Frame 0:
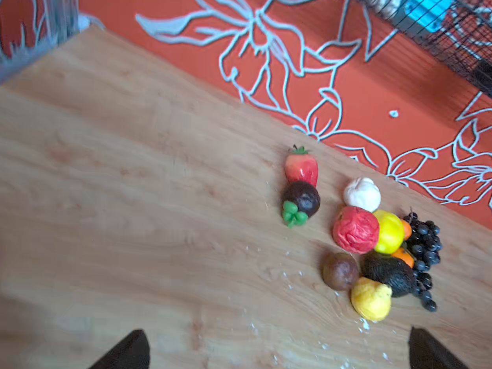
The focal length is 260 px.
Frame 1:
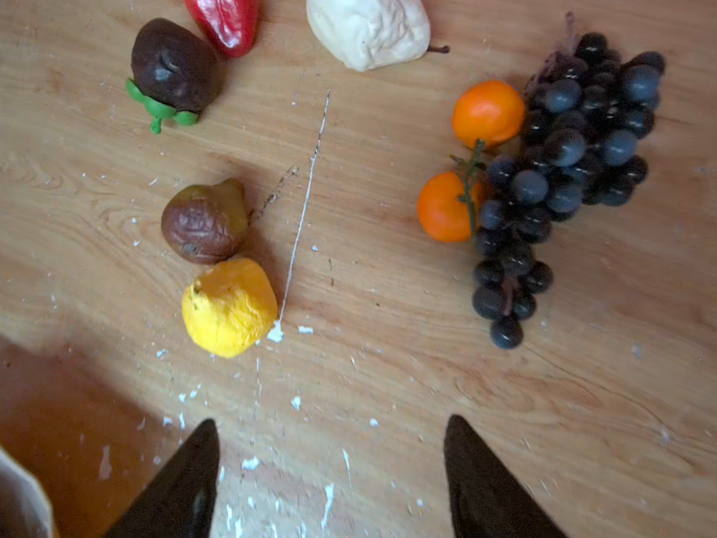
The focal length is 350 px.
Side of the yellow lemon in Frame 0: right.
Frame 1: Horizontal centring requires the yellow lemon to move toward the right.
